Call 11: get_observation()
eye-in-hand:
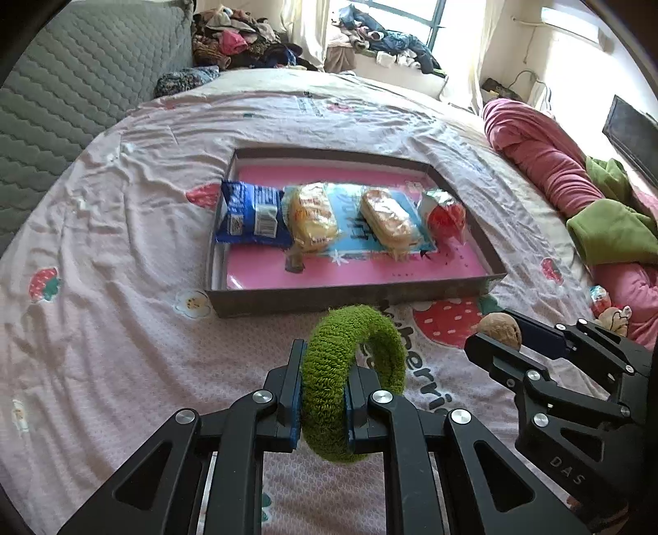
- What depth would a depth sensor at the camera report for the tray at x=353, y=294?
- ~19.9 centimeters
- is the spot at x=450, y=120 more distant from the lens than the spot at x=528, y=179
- yes
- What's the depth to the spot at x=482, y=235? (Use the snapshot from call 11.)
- ~27.1 centimeters
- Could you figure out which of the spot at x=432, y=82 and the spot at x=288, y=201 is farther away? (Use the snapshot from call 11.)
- the spot at x=432, y=82
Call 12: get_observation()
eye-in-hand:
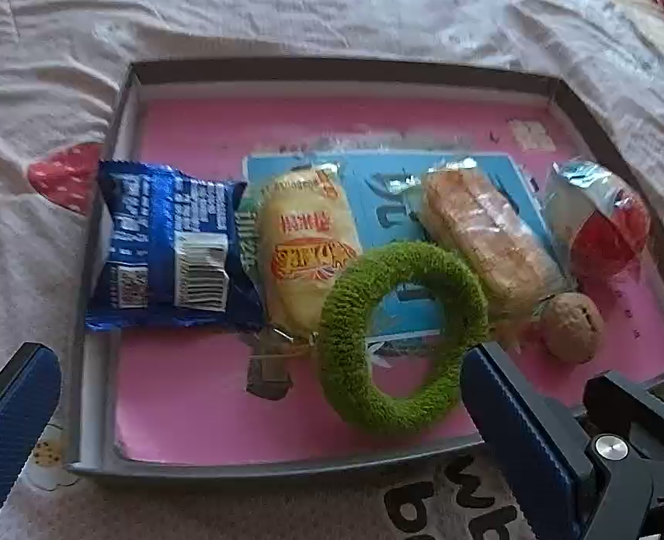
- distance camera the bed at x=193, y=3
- ~33.3 centimeters
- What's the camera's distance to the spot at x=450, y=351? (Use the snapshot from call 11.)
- ~20.1 centimeters
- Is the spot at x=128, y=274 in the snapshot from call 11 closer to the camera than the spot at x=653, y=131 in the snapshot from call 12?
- yes
